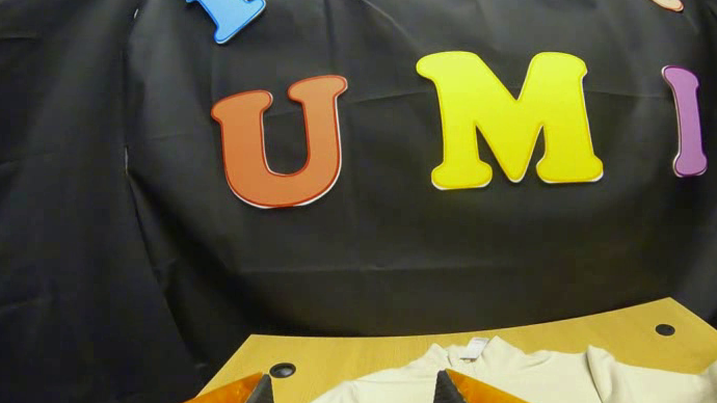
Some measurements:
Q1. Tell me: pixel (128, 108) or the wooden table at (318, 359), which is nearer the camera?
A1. the wooden table at (318, 359)

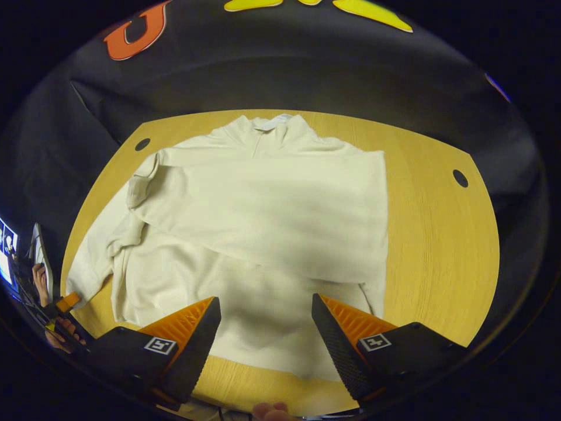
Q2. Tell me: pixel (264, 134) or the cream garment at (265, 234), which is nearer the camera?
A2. the cream garment at (265, 234)

